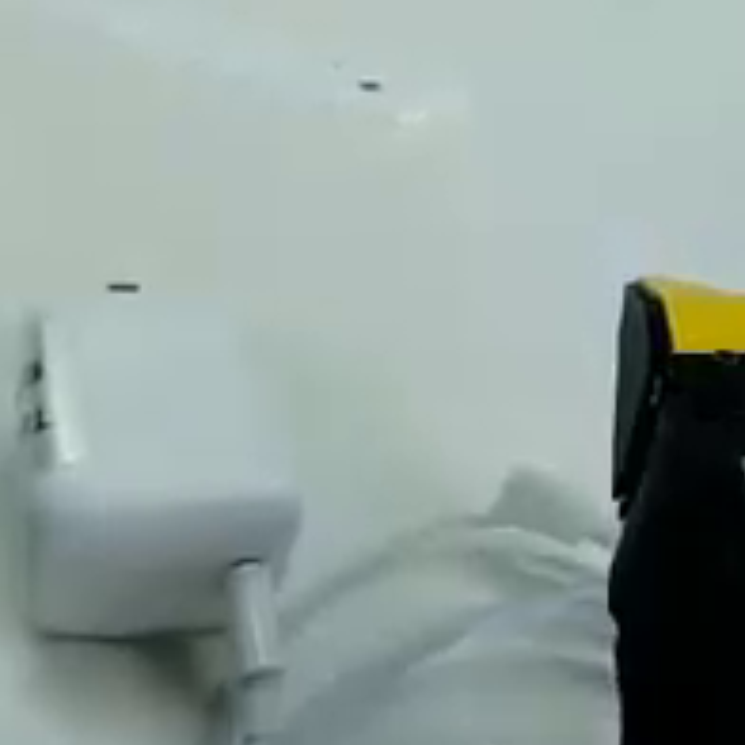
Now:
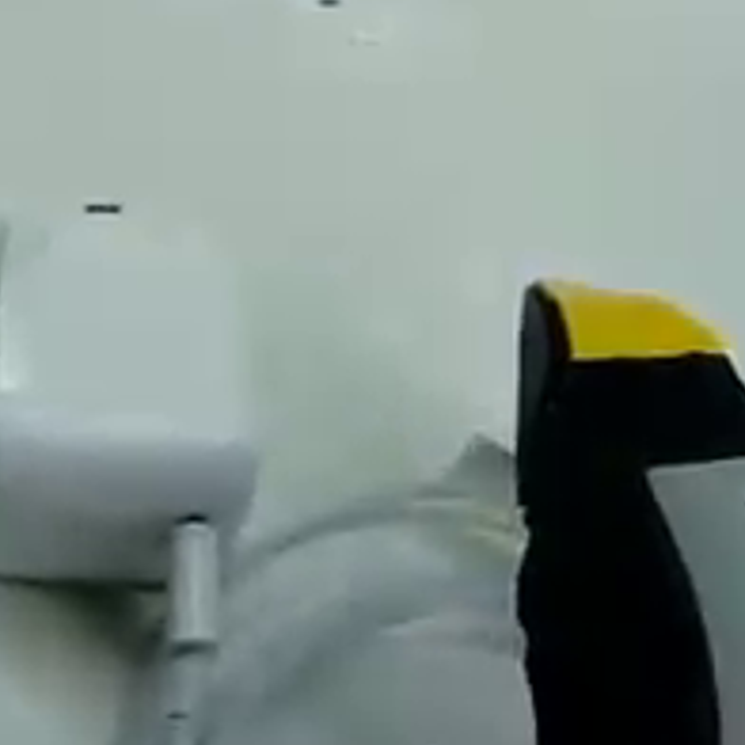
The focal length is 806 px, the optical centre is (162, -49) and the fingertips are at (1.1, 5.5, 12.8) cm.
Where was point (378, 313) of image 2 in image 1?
[419, 378]
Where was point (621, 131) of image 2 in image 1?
[657, 196]
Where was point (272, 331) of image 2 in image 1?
[318, 408]
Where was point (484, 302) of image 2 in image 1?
[523, 362]
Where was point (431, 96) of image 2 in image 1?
[470, 175]
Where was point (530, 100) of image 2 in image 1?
[567, 173]
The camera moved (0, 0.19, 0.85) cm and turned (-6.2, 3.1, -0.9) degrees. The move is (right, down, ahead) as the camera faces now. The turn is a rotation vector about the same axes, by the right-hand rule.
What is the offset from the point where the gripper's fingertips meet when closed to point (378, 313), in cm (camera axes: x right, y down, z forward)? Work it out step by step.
Match in image 1: (419, 378)
Lens distortion: too large to triangulate
Depth by eye: about 15.1 cm
Right of the camera: about 4.5 cm
Down from the camera: about 7.5 cm
Offset = (right, down, depth) - fingertips = (4.5, 7.5, 15.1) - (1.1, 5.5, 12.8) = (3.4, 2.0, 2.3) cm
Between the fingers? no
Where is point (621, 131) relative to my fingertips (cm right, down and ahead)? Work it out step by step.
Match in image 1: (657, 196)
Lens distortion: too large to triangulate
Depth by eye: about 23.5 cm
Right of the camera: about 15.4 cm
Down from the camera: about 6.0 cm
Offset = (right, down, depth) - fingertips = (15.4, 6.0, 23.5) - (1.1, 5.5, 12.8) = (14.3, 0.5, 10.7) cm
Between the fingers? no
